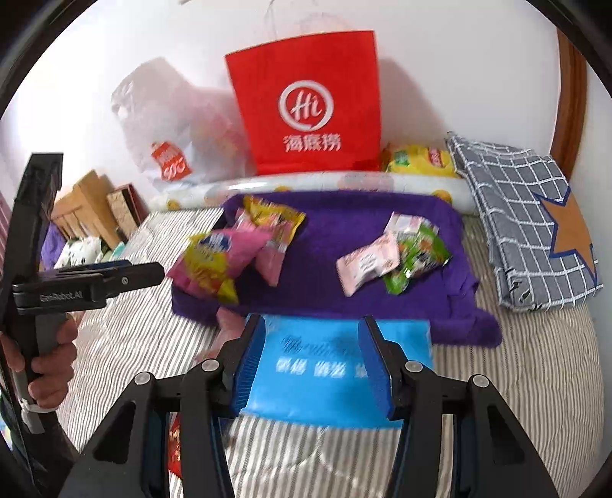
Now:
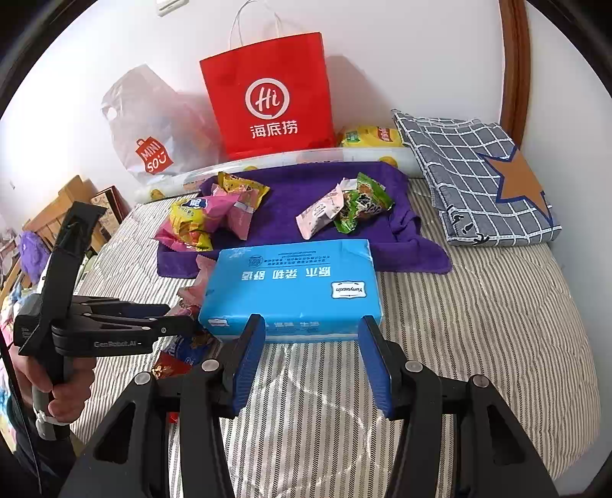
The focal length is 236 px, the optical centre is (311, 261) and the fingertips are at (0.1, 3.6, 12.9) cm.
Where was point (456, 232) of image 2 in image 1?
[513, 300]
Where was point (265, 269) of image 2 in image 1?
[306, 359]
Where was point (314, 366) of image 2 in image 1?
[349, 452]
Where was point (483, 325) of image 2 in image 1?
[519, 404]
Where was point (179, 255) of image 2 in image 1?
[197, 302]
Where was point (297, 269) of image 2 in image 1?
[344, 364]
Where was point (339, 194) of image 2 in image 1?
[392, 242]
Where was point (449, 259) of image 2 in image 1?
[500, 331]
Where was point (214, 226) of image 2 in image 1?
[239, 271]
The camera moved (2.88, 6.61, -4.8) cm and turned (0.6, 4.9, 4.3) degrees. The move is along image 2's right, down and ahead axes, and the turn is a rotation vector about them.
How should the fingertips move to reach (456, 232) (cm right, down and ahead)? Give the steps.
In image 1: (513, 300)
Lens distortion: too large to triangulate
Depth ≈ 25.2 cm
Right of the camera ≈ 18.1 cm
Down from the camera ≈ -3.5 cm
Offset = (right, down, depth) − fingertips = (18.1, -3.5, 25.2) − (0.1, 3.6, 12.9) = (18.0, -7.1, 12.3) cm
If I closed now, would that point be between the fingertips? no
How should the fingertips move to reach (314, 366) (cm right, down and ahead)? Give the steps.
In image 1: (349, 452)
Lens distortion: too large to triangulate
Depth ≈ 20.3 cm
Right of the camera ≈ 0.4 cm
Down from the camera ≈ 9.7 cm
Offset = (right, down, depth) − fingertips = (0.4, 9.7, 20.3) − (0.1, 3.6, 12.9) = (0.3, 6.1, 7.4) cm
If I closed now, would that point be between the fingertips? no
